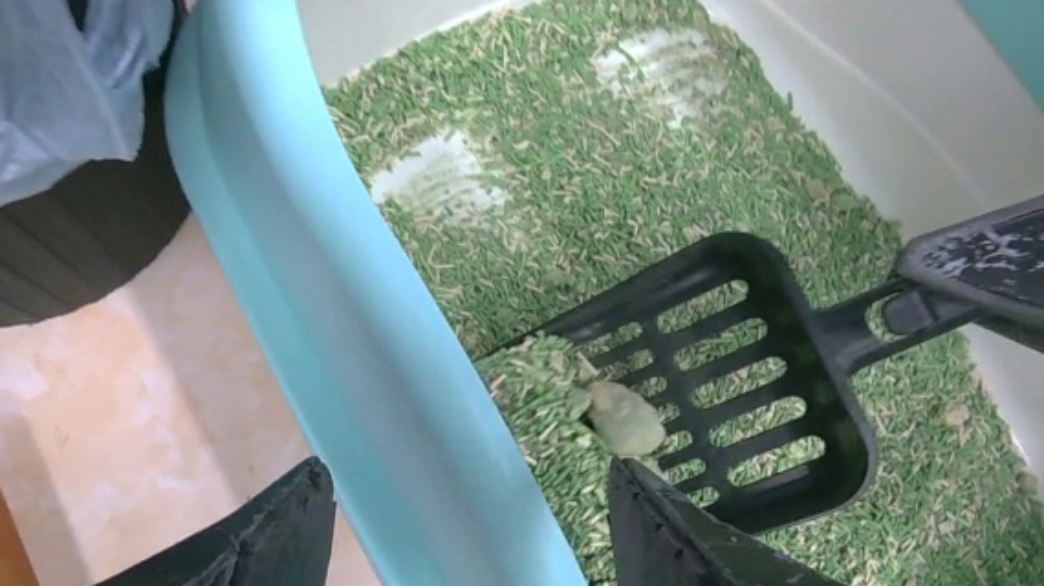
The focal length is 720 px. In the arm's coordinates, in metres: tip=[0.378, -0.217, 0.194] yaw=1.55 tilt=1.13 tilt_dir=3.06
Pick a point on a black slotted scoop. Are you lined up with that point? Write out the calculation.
Black slotted scoop: at (744, 367)
Where the gripper would land if lowered vertically: (462, 488)
Offset right in the image ≈ 0.108 m
Offset up in the image ≈ 0.052 m
Image right, in the arm's axes = (cos(yaw), sin(yaw)) = (cos(1.55), sin(1.55)) = (0.021, 1.000)
Image up, in the arm's axes = (-sin(yaw), cos(yaw)) = (-1.000, 0.021)
Move = offset right × image right + offset up × image up = 0.108 × (0.021, 1.000) + 0.052 × (-1.000, 0.021) = (-0.050, 0.109) m
New position = tip + move = (0.378, -0.217) + (-0.050, 0.109) = (0.328, -0.108) m
Length of the move = √((-0.050)² + 0.109²) = 0.120 m
Lined up (within 0.02 m)? 0.120 ≥ 0.02, so no
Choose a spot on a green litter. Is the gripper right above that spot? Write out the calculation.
Green litter: at (550, 145)
Where the gripper would land if lowered vertically: (462, 488)
Offset right in the image ≈ 0.056 m
Offset up in the image ≈ 0.184 m
Image right, in the arm's axes = (cos(yaw), sin(yaw)) = (cos(1.55), sin(1.55)) = (0.021, 1.000)
Image up, in the arm's axes = (-sin(yaw), cos(yaw)) = (-1.000, 0.021)
Move = offset right × image right + offset up × image up = 0.056 × (0.021, 1.000) + 0.184 × (-1.000, 0.021) = (-0.183, 0.060) m
New position = tip + move = (0.378, -0.217) + (-0.183, 0.060) = (0.195, -0.157) m
Length of the move = √((-0.183)² + 0.060²) = 0.193 m
Lined up (within 0.02 m)? 0.193 ≥ 0.02, so no
